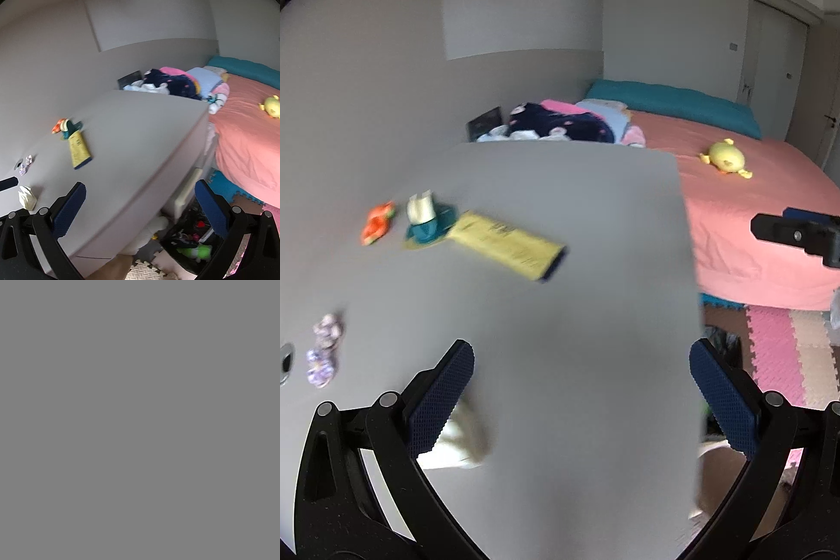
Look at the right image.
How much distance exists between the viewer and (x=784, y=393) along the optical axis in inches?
28.87

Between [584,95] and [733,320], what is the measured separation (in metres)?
1.767

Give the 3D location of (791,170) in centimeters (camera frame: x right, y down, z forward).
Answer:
(141.9, -68.6, 107.5)

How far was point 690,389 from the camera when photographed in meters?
0.176

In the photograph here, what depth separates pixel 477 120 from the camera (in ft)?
1.934

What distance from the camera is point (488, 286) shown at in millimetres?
258

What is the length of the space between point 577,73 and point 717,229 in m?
1.353

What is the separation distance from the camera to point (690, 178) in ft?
3.022

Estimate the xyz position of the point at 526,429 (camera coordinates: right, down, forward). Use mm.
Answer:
(-26, 107, 169)

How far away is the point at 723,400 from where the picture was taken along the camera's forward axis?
0.069m

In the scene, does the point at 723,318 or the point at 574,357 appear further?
the point at 723,318

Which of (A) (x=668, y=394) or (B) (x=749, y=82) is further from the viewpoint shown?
(B) (x=749, y=82)

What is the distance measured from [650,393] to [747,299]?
1.115m

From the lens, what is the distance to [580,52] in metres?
1.279

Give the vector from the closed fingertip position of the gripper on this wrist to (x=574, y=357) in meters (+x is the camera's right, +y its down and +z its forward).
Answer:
(0.000, 0.028, 0.074)

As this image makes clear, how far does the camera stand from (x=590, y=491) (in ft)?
0.444

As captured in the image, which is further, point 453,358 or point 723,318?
point 723,318

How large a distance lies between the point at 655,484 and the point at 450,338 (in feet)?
0.665

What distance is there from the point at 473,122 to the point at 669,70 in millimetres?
2628

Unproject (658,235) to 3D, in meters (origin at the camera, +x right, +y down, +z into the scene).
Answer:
(0.114, -0.052, 0.293)

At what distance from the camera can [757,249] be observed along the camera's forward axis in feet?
2.661

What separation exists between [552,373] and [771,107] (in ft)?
13.832

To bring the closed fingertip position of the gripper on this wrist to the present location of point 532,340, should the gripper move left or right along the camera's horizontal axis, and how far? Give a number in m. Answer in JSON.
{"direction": "left", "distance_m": 0.034}

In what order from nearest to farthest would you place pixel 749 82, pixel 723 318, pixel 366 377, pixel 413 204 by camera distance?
pixel 366 377
pixel 413 204
pixel 723 318
pixel 749 82

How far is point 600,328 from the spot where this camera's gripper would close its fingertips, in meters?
0.093

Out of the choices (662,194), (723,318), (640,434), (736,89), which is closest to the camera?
(640,434)

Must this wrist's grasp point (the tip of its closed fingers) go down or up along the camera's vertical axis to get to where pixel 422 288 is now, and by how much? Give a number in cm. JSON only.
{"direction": "up", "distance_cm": 2.3}
